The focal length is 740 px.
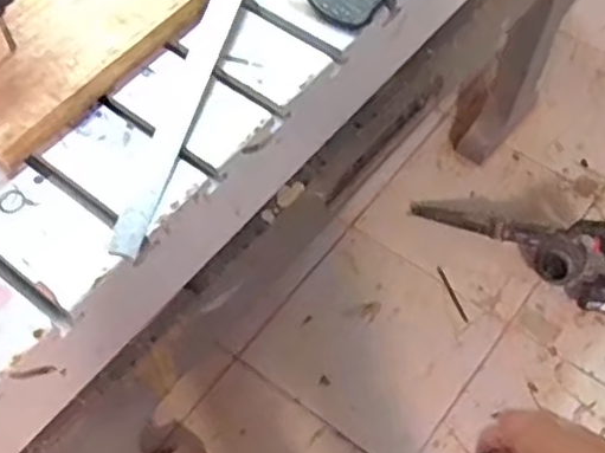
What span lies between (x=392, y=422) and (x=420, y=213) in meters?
0.467

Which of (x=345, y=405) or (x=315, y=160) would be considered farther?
(x=345, y=405)

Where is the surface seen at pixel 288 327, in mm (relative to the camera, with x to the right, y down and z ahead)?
(-30, 208, 1505)

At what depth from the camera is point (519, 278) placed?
1565 millimetres

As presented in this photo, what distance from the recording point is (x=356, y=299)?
1553 millimetres

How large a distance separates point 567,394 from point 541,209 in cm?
42.8

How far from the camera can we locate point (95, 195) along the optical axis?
0.726 metres

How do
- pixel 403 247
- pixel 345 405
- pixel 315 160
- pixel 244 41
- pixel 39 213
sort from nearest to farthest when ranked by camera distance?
pixel 39 213 → pixel 244 41 → pixel 315 160 → pixel 345 405 → pixel 403 247

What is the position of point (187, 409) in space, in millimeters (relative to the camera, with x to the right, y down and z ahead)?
(-221, 353, 1393)

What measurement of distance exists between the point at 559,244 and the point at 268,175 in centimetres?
85.3

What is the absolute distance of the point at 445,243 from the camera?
1624 millimetres

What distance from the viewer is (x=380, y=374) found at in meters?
1.452

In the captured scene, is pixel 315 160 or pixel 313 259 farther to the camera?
pixel 313 259

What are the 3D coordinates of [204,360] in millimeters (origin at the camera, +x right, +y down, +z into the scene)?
(-196, 267, 1447)

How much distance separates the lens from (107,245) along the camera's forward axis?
694 mm

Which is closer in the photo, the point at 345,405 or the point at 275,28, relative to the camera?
the point at 275,28

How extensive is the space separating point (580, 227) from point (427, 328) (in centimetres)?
35.6

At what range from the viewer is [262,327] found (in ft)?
4.897

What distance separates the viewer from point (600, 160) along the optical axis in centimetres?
167.8

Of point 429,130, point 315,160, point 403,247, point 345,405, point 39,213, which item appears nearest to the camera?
point 39,213

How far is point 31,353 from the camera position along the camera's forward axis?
645 mm

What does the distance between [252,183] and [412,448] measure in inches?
30.65

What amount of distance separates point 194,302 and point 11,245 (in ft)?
0.731
